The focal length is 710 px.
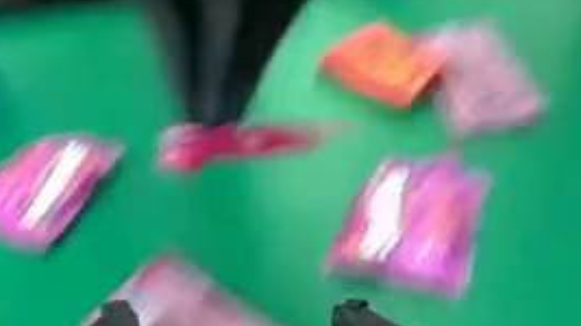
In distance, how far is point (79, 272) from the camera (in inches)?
14.98

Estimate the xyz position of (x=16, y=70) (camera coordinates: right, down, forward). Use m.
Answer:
(-0.216, -0.074, 0.535)

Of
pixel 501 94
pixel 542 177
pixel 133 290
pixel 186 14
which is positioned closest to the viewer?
pixel 186 14

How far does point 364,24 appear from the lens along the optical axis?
553 millimetres

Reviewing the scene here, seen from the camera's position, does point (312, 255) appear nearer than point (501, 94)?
Yes

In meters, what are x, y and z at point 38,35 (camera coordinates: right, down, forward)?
(-0.211, -0.107, 0.571)

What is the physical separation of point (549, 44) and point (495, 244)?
19.6cm

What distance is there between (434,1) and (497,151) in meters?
0.177

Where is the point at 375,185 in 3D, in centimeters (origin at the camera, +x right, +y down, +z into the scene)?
(4.6, 1.3, 40.9)

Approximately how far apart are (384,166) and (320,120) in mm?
65

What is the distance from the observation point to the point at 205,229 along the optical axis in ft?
1.319

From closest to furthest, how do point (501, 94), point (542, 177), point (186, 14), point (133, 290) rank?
point (186, 14) → point (133, 290) → point (542, 177) → point (501, 94)

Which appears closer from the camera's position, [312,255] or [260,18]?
[260,18]

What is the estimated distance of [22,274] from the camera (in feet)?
1.246

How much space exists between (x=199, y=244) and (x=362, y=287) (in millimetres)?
93

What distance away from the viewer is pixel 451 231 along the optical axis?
38.5 cm

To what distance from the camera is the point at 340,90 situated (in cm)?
49.4

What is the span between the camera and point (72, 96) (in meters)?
0.506

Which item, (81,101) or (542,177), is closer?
(542,177)

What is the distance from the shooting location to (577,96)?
0.478 metres

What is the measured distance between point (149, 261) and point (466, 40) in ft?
0.912

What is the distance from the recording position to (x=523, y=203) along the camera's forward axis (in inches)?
16.17

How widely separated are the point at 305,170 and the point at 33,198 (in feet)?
0.547
